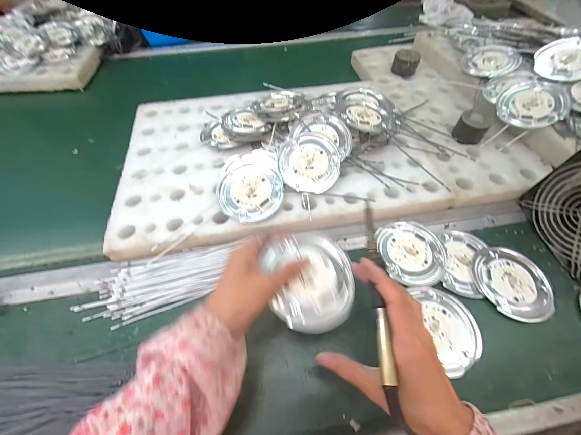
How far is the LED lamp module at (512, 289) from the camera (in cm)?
35.7
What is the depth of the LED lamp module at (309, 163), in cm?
42.9
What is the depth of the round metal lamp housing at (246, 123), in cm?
48.1
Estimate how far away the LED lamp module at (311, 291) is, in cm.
27.9
